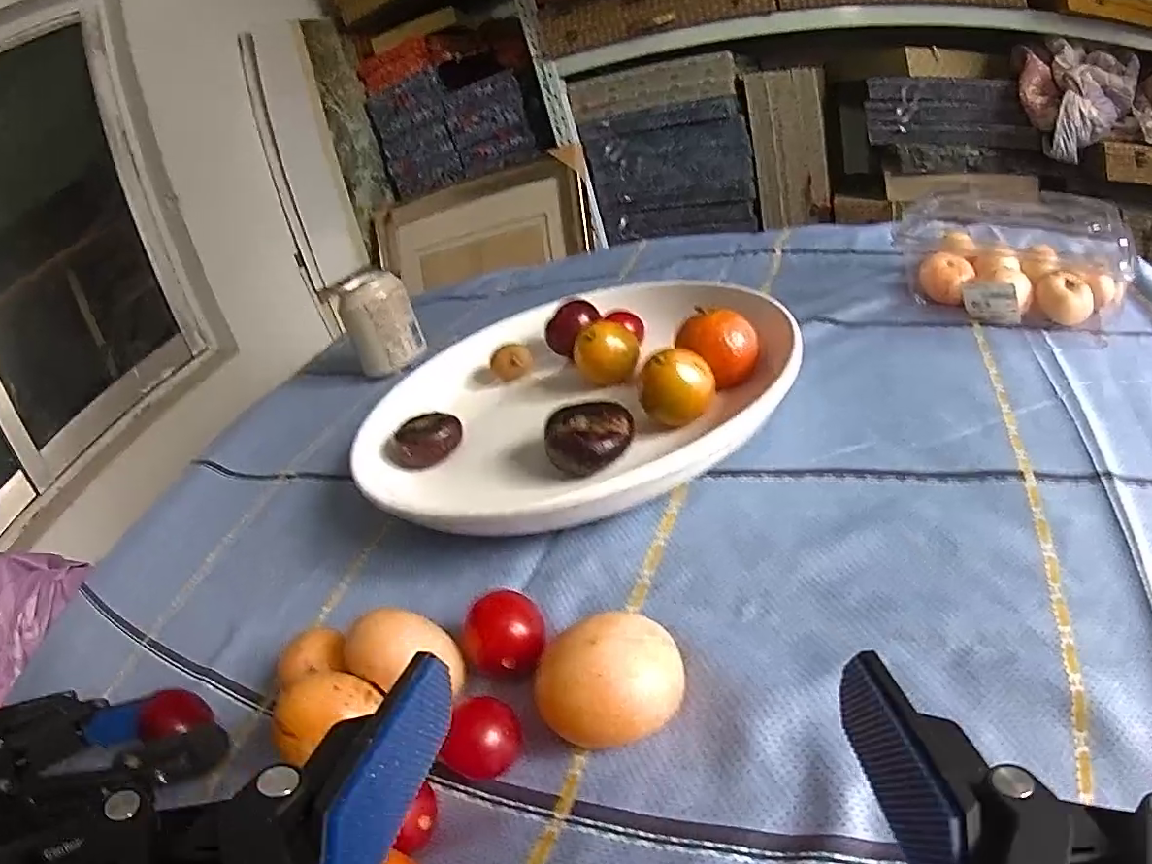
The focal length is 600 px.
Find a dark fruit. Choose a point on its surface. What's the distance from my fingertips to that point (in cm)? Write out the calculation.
Where the fingertips would meet: pixel (648, 670), depth ≈ 12.9 cm
Dark fruit: pixel (585, 434), depth ≈ 27.7 cm
Ahead = object depth − fingertip depth = 27.7 − 12.9 = 14.8 cm
Right of the fingertips ≈ -2.8 cm
Down from the fingertips ≈ -7.0 cm
Distance = √(ahead² + right² + down²) = √(14.8² + (-2.8)² + (-7.0)²) = 16.6 cm
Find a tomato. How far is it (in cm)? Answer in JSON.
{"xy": [483, 741], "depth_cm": 16.9}
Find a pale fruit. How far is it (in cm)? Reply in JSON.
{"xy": [386, 640], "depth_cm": 18.7}
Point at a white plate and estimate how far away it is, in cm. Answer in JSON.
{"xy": [499, 486], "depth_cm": 29.9}
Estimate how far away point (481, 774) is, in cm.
16.9
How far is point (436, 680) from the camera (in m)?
0.111
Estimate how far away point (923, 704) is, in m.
0.164
